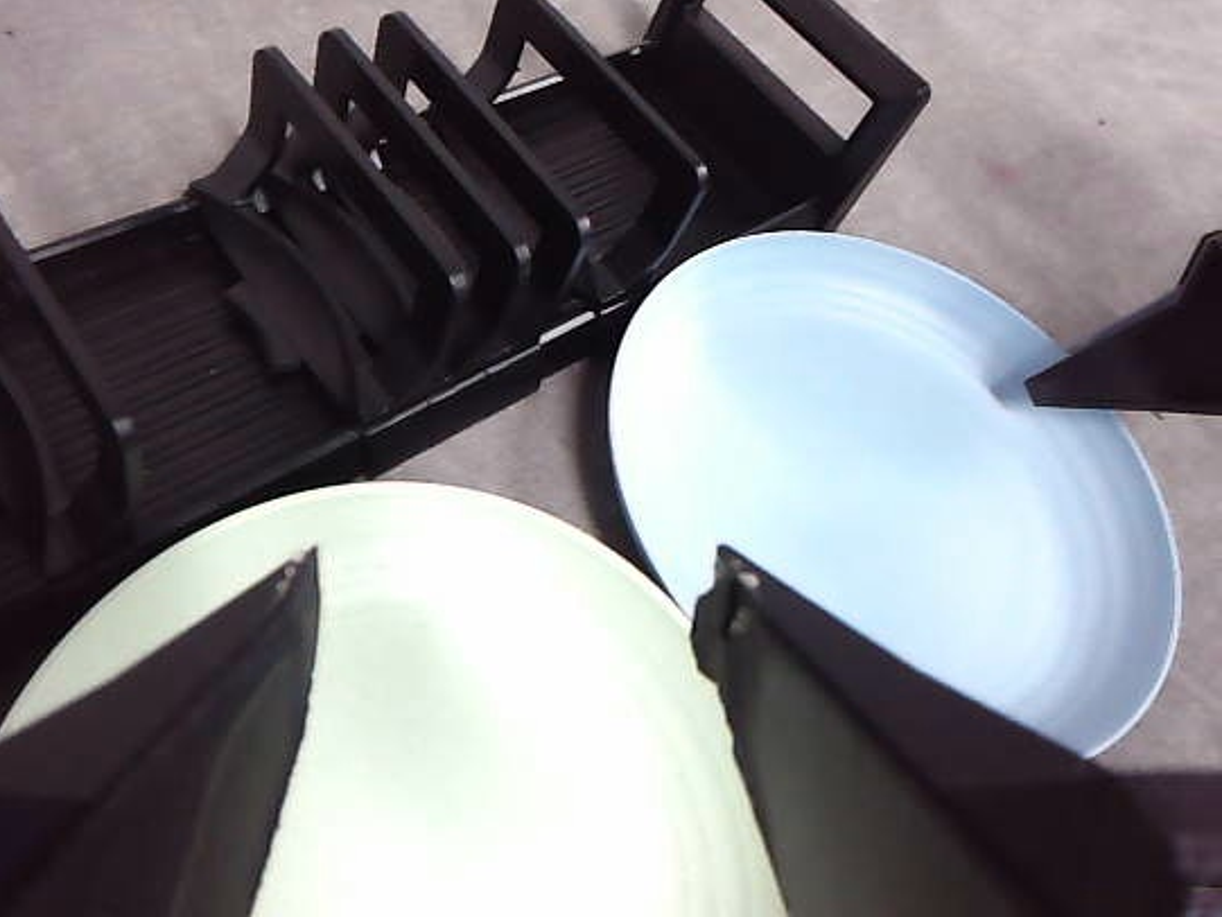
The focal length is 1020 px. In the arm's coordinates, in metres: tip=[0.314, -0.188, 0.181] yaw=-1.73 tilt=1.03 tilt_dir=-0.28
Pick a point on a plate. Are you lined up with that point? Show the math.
Plate: at (823, 409)
Where the gripper would land if lowered vertically: (392, 878)
Error right in the image ≈ 0.148 m
Error up in the image ≈ 0.165 m
Image right, in the arm's axes = (cos(yaw), sin(yaw)) = (cos(-1.73), sin(-1.73)) = (-0.159, -0.987)
Image up, in the arm's axes = (-sin(yaw), cos(yaw)) = (0.987, -0.159)
Move = error right × image right + error up × image up = 0.148 × (-0.159, -0.987) + 0.165 × (0.987, -0.159) = (0.139, -0.172) m
New position = tip + move = (0.314, -0.188) + (0.139, -0.172) = (0.453, -0.360) m
Length of the move = √(0.139² + (-0.172)²) = 0.221 m
Lined up (within 0.02 m)? 0.221 ≥ 0.02, so no
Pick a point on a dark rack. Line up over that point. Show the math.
Dark rack: at (351, 193)
Where the gripper would land if lowered vertically: (392, 878)
Error right in the image ≈ -0.033 m
Error up in the image ≈ 0.172 m
Image right, in the arm's axes = (cos(yaw), sin(yaw)) = (cos(-1.73), sin(-1.73)) = (-0.159, -0.987)
Image up, in the arm's axes = (-sin(yaw), cos(yaw)) = (0.987, -0.159)
Move = error right × image right + error up × image up = -0.033 × (-0.159, -0.987) + 0.172 × (0.987, -0.159) = (0.175, 0.005) m
New position = tip + move = (0.314, -0.188) + (0.175, 0.005) = (0.489, -0.183) m
Length of the move = √(0.175² + 0.005²) = 0.175 m
Already lined up (within 0.02 m)? 0.175 ≥ 0.02, so no
